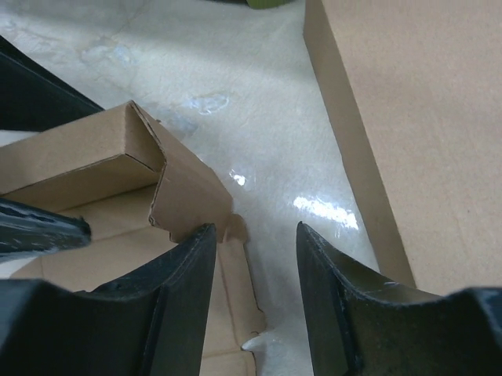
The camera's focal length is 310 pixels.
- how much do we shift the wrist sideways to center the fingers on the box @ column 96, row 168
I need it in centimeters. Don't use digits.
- left six centimetres
